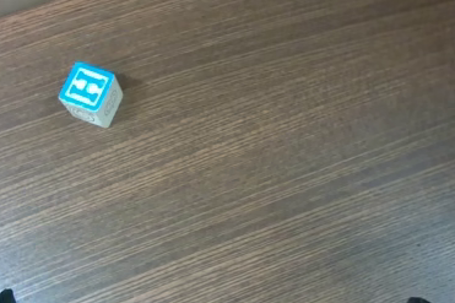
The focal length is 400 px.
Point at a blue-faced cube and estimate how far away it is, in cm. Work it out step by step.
Position in the image: (91, 93)
Edges: (66, 82), (118, 106)
Span in the image = sqrt((118 - 66)^2 + (106 - 82)^2) = 57 px
True span: about 3.9 cm
Depth = focal length * true span / span in the image = 400 * 3.9 / 57 = 27.4 cm
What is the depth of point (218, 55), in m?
0.31
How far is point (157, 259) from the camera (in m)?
0.27
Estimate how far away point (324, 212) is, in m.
0.28
